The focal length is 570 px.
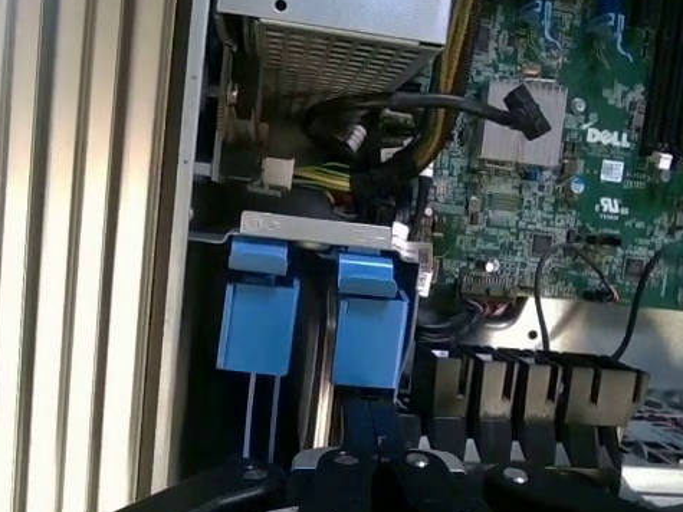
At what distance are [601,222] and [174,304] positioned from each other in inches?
10.50

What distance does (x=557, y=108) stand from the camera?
0.998 feet

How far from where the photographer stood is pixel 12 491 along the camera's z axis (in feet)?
1.048

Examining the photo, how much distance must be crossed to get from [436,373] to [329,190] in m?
0.091

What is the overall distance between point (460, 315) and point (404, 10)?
0.196 meters

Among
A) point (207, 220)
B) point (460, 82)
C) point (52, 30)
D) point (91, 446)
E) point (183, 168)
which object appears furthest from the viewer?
point (91, 446)

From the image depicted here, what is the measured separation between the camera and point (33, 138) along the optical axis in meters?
0.302

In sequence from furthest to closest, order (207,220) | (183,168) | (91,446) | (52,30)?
(91,446) > (52,30) > (207,220) > (183,168)

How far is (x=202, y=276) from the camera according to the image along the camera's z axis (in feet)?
0.536

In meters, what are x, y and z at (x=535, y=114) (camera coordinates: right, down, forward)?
(0.086, -0.063, 0.253)

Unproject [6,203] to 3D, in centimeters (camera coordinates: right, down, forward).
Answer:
(-18.4, -2.9, 30.3)

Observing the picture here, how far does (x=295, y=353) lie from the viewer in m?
0.184

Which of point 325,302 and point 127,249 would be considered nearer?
point 325,302

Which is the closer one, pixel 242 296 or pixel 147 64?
pixel 242 296

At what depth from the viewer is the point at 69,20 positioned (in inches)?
11.74

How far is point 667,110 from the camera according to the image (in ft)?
1.057

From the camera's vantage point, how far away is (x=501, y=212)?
32.0cm

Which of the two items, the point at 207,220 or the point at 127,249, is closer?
the point at 207,220

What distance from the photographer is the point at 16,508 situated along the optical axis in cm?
32.1

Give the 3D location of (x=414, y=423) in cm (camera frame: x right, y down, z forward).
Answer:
(3.2, 7.2, 24.4)

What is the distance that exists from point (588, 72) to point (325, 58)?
0.668 feet

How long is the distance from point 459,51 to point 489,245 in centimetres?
12.7

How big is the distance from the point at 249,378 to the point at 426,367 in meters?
0.090
